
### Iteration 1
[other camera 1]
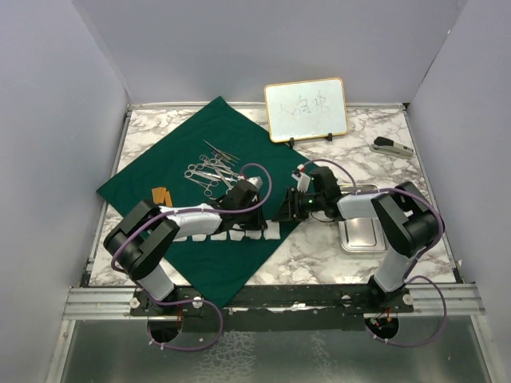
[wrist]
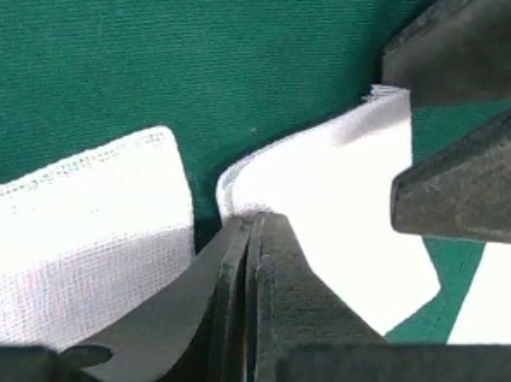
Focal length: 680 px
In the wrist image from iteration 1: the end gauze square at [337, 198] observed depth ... 6.0 inches
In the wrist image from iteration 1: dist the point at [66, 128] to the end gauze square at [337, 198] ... 2.5 inches

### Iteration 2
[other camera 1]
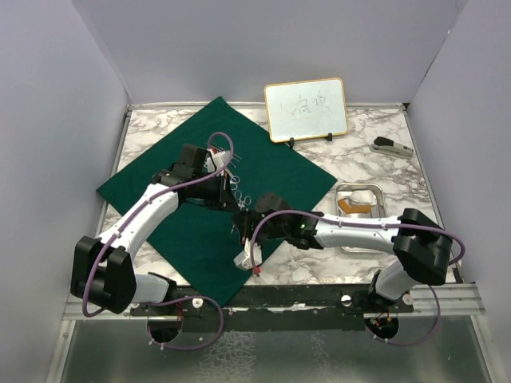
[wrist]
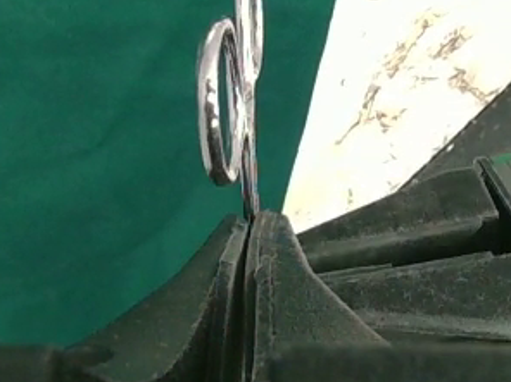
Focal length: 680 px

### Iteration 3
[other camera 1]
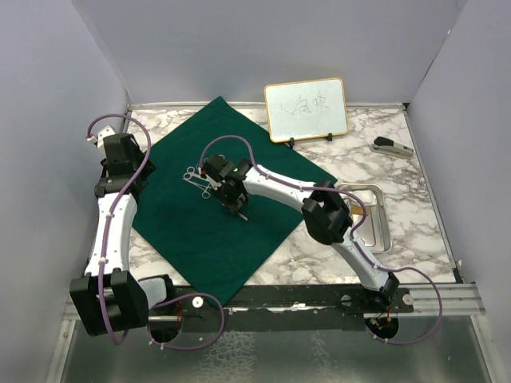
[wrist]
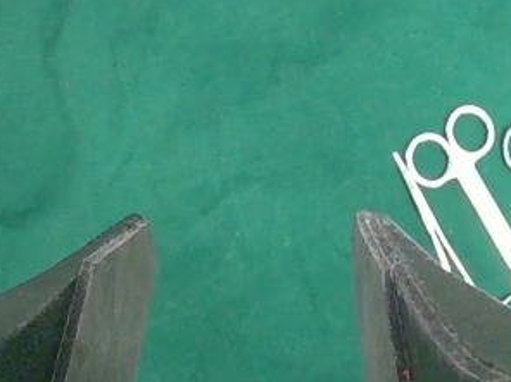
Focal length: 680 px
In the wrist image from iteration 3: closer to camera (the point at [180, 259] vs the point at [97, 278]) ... the point at [97, 278]
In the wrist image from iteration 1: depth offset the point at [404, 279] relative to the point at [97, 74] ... 2.1 inches
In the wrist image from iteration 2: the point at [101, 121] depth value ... 10.3 inches
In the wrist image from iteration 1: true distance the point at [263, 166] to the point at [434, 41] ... 1.8 inches
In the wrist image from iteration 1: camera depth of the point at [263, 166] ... 5.5 inches
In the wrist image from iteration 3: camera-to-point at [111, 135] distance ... 12.2 inches
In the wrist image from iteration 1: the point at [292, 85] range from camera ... 5.6 inches
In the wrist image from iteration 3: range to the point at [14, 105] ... 11.7 inches
